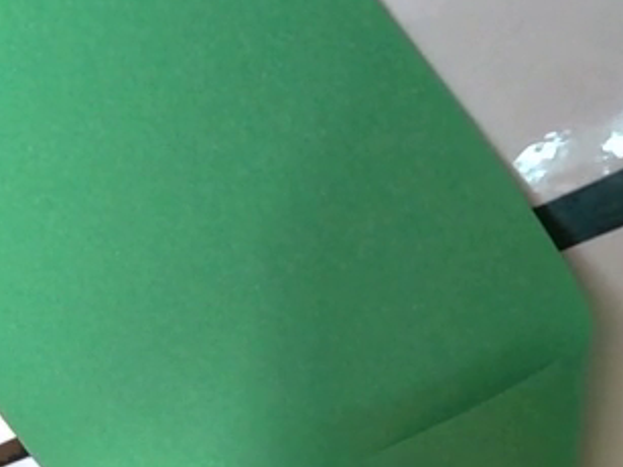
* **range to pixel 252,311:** 8.6cm
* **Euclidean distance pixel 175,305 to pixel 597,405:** 4.9cm
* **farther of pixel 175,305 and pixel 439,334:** pixel 175,305
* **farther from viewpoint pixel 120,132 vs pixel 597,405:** pixel 120,132
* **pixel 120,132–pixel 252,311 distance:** 2.5cm
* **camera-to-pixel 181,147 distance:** 8.6cm
